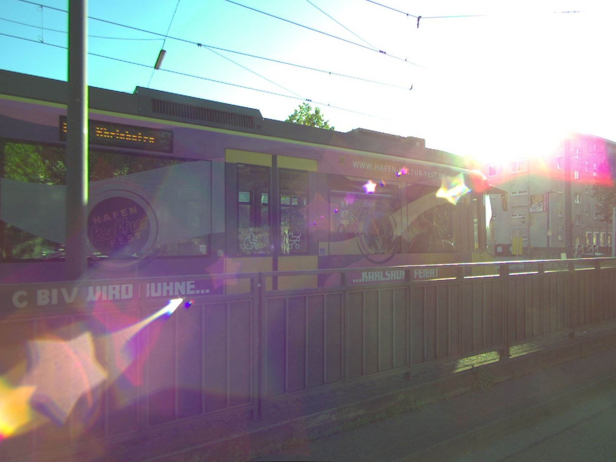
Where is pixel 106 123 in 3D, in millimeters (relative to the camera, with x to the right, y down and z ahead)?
(-2397, -1230, 4421)

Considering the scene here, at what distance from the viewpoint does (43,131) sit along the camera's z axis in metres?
3.98

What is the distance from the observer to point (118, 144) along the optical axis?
175 inches

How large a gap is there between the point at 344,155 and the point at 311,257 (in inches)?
69.3

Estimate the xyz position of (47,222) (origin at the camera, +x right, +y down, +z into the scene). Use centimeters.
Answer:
(-284, -9, 402)

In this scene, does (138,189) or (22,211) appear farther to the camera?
(138,189)

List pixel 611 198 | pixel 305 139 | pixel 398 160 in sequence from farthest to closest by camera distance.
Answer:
1. pixel 611 198
2. pixel 398 160
3. pixel 305 139

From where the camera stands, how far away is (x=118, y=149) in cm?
434

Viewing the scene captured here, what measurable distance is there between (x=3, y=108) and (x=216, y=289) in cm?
303

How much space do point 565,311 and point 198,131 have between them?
16.9ft

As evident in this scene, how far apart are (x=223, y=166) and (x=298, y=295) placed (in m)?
2.16

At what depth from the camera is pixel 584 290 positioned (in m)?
5.16

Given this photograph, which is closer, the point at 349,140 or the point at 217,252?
the point at 217,252

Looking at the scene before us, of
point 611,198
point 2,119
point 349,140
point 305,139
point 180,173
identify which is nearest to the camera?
point 2,119

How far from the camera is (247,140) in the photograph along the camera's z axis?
5337 mm

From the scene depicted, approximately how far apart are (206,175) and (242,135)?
782 millimetres

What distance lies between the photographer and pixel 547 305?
462 cm

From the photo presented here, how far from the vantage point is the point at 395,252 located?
6.92 metres

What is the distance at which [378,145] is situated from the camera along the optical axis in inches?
277

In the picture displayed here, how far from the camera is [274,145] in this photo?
18.5 ft

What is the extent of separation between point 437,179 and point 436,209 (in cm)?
262

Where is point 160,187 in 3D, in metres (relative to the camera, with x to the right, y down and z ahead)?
(-1.86, -0.53, 4.70)

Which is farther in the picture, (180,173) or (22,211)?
(180,173)
